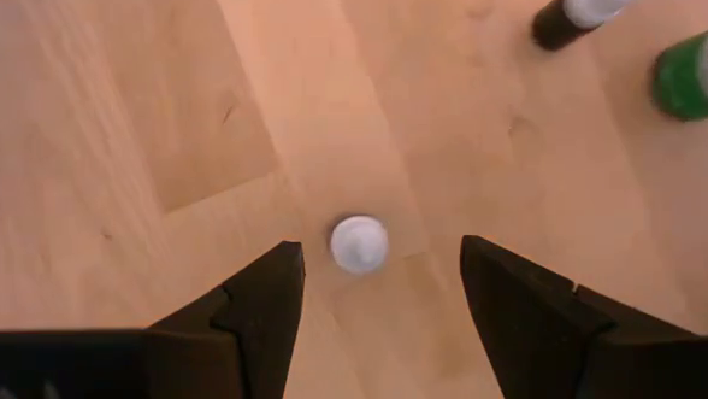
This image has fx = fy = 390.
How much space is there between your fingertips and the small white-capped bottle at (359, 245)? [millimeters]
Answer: 8 millimeters.
